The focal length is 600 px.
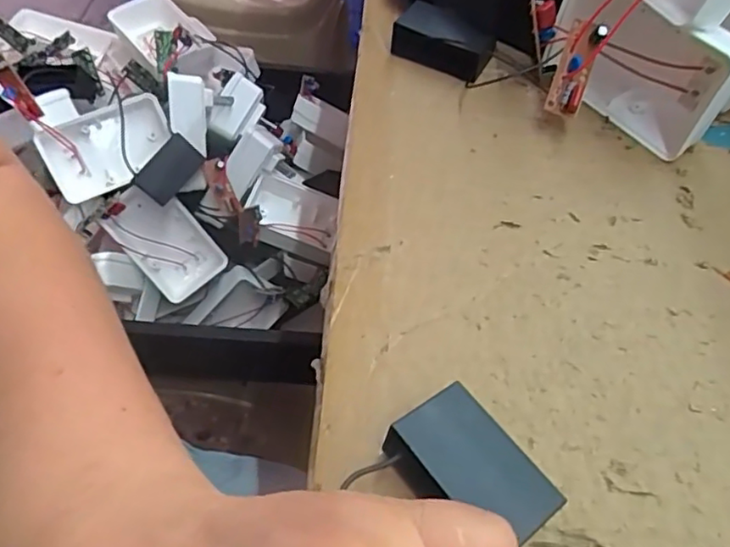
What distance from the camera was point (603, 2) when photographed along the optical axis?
10.67 inches

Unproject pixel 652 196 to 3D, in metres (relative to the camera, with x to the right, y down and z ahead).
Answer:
(0.131, -0.035, 0.270)

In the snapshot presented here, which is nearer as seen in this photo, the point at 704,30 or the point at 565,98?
the point at 704,30

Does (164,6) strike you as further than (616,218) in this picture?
Yes

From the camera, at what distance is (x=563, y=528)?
181mm

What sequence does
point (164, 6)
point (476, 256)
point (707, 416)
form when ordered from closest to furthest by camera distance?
point (707, 416) → point (476, 256) → point (164, 6)

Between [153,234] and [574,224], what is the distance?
34.2cm

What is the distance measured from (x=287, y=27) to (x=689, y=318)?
86.7 centimetres

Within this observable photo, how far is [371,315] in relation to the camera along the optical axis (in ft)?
0.731

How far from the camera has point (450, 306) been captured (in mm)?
226

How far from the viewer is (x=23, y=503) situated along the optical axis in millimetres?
139

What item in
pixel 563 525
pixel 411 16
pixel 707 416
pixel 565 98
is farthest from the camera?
pixel 411 16

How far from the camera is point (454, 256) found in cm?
24.1

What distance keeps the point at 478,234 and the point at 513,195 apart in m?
0.032

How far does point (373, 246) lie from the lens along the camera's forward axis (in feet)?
0.796

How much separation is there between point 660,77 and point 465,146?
0.101 m

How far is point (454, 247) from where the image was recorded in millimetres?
244

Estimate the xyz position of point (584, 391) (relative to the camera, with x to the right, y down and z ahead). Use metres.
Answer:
(0.077, 0.042, 0.208)

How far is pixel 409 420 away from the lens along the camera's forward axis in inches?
7.04

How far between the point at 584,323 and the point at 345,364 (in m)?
0.092

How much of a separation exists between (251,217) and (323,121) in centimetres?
15.9

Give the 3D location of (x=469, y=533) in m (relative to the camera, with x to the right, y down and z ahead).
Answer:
(0.022, 0.055, 0.125)
